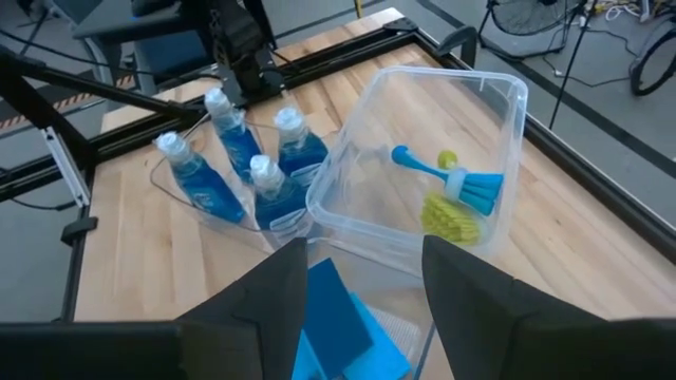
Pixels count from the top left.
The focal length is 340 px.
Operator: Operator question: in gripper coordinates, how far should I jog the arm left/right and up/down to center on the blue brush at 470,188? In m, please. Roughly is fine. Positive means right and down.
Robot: 0.11, 0.05
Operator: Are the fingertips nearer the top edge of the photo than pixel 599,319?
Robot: yes
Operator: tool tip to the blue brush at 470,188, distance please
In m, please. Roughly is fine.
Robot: 0.22
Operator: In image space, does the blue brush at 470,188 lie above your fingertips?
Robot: yes
